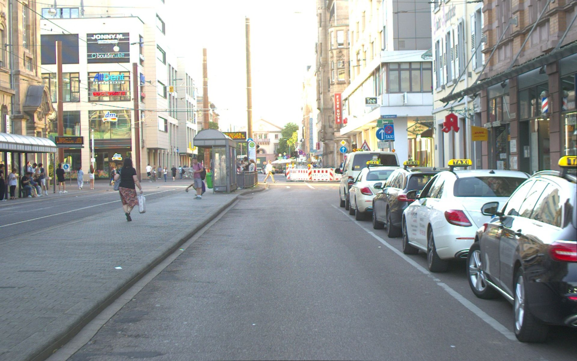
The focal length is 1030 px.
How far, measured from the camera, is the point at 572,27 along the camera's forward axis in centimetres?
2507

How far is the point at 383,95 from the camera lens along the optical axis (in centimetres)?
6829

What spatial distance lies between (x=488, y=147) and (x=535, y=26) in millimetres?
8416

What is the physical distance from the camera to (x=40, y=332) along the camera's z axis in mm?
8682

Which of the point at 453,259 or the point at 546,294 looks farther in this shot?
the point at 453,259

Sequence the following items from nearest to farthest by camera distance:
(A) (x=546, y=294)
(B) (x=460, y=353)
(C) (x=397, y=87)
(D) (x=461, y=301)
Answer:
(A) (x=546, y=294), (B) (x=460, y=353), (D) (x=461, y=301), (C) (x=397, y=87)

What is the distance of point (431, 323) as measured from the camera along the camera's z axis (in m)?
10.2

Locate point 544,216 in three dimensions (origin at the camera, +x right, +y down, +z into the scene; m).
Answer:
(2.11, 0.32, 8.42)

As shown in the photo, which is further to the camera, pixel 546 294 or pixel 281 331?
pixel 281 331

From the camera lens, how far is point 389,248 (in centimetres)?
1905

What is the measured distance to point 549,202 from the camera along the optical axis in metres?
8.86

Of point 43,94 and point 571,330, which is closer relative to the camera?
point 571,330

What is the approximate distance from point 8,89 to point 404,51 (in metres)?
23.8

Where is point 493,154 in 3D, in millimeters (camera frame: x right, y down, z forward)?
(6918, -756, 34426)

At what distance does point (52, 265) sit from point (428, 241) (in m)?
5.55

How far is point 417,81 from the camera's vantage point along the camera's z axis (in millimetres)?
61452

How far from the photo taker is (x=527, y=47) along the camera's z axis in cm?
2972

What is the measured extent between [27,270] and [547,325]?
25.3 ft

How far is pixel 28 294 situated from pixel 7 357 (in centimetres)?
362

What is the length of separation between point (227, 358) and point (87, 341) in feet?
4.99

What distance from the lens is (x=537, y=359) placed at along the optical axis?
8371mm

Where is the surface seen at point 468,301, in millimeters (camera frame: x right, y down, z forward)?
(2088, 1418, 11824)

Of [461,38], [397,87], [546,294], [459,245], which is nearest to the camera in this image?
[546,294]
